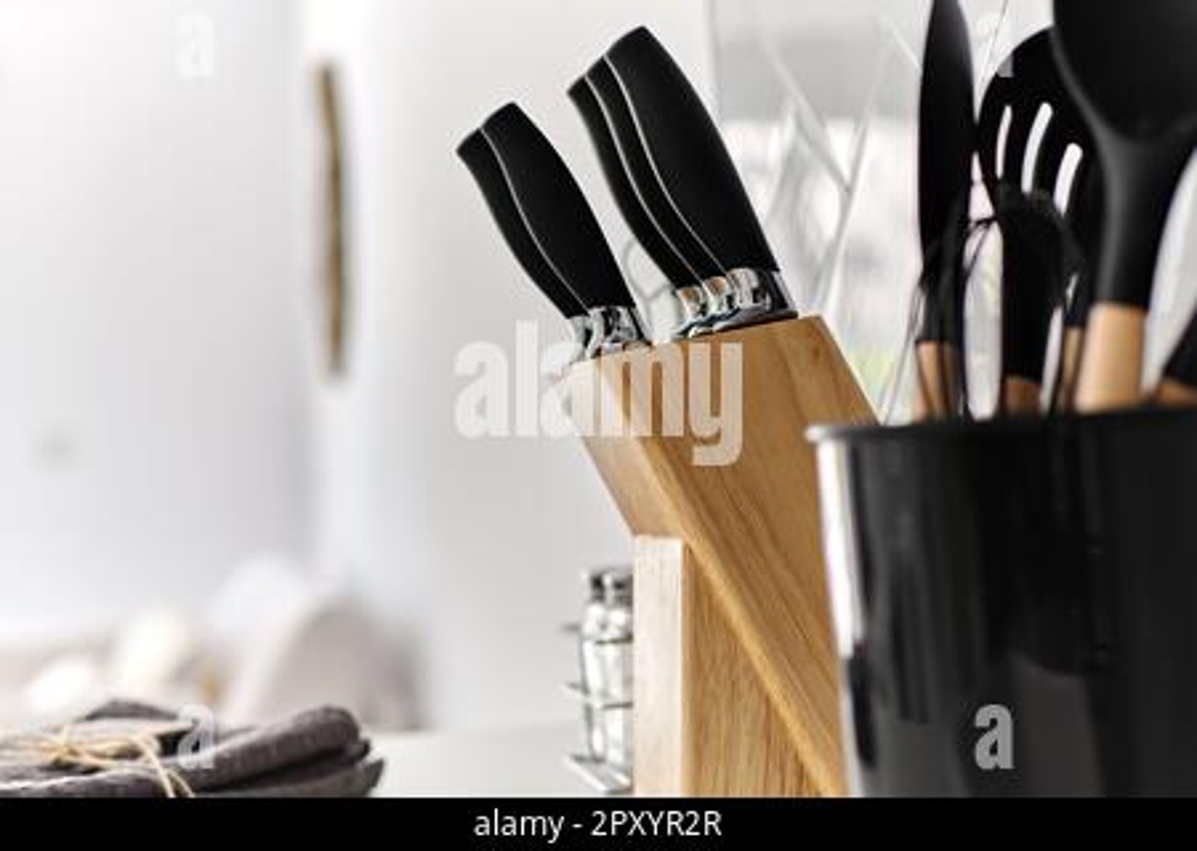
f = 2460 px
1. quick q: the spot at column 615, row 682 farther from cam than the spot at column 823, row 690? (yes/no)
Yes.
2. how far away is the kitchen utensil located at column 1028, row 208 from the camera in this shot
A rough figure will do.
About 106 cm.
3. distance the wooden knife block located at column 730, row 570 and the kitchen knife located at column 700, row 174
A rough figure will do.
About 18 cm.
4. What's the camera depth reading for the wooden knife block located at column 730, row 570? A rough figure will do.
About 111 cm.
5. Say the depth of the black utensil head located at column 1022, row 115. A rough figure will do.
About 111 cm.
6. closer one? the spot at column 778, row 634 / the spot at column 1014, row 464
The spot at column 1014, row 464.
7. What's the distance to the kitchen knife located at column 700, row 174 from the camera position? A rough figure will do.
About 113 cm.
